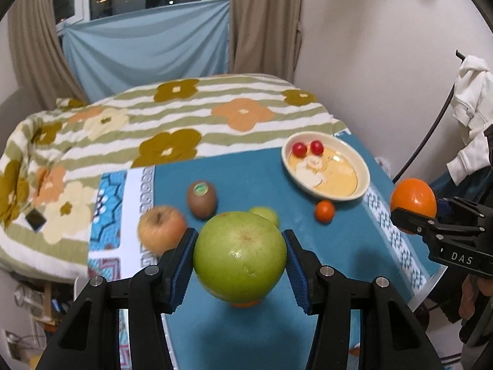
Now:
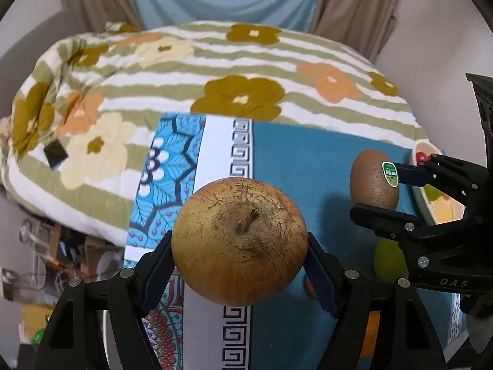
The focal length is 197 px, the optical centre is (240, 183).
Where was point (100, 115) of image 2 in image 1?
[66, 185]
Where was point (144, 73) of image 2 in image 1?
[93, 145]
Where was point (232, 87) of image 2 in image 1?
[159, 143]
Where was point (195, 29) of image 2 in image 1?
[129, 97]
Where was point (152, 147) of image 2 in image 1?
[98, 195]
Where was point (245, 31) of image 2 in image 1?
[168, 89]
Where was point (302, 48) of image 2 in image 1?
[218, 91]
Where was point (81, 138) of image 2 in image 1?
[54, 205]
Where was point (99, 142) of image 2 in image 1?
[68, 206]
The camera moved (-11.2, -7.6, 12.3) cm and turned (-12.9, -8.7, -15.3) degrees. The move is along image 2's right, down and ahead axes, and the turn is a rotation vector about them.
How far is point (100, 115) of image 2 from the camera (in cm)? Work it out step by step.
Match in image 1: (66, 185)
Lens distortion: too large to triangulate
Depth by eye ≈ 50.9 cm
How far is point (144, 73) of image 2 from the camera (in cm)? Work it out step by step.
Match in image 1: (93, 145)
Lens distortion: too large to triangulate
Depth by eye ≈ 60.1 cm
